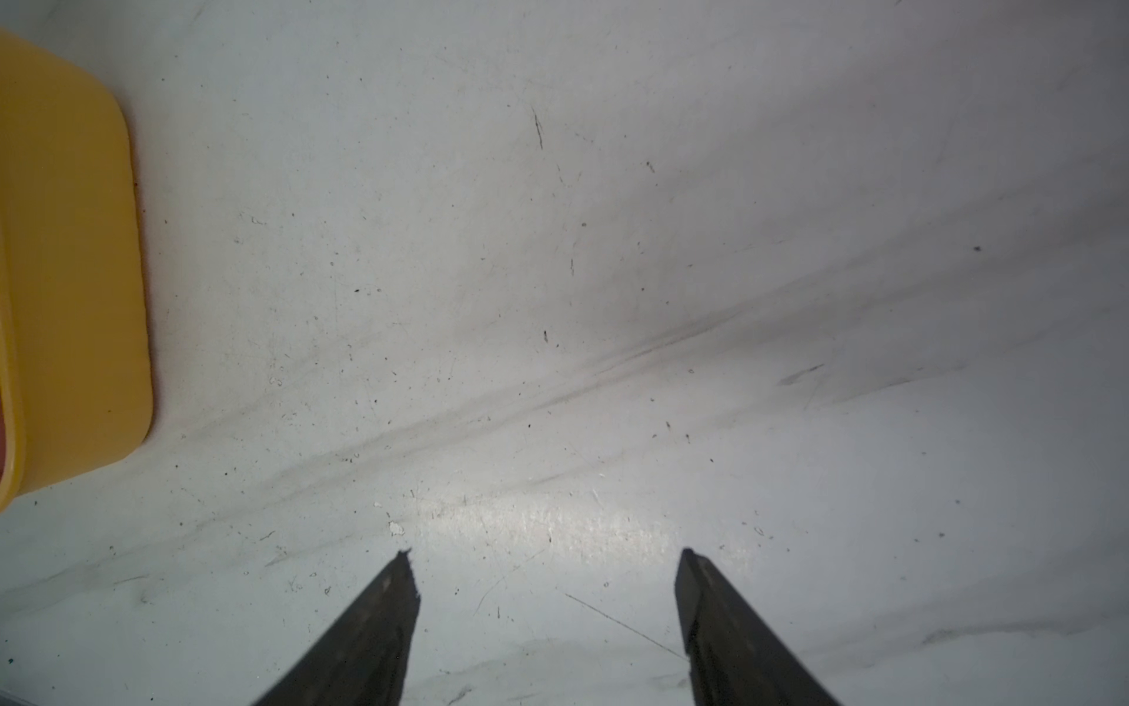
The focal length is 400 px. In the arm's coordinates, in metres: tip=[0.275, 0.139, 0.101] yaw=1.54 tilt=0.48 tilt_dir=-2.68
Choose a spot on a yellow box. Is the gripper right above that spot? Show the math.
Yellow box: pixel (103, 398)
Going straight down, the gripper lands at: (598, 463)
Error right in the image ≈ -0.273 m
Error up in the image ≈ 0.021 m
Image right, in the arm's axes = (cos(yaw), sin(yaw)) = (cos(1.54), sin(1.54)) = (0.031, 1.000)
Image up, in the arm's axes = (-sin(yaw), cos(yaw)) = (-1.000, 0.031)
Move = error right × image right + error up × image up = -0.273 × (0.031, 1.000) + 0.021 × (-1.000, 0.031) = (-0.029, -0.272) m
New position = tip + move = (0.275, 0.139) + (-0.029, -0.272) = (0.246, -0.133) m
Distance to move = √((-0.029)² + (-0.272)²) = 0.274 m
Lined up (within 0.02 m)? 0.274 ≥ 0.02, so no
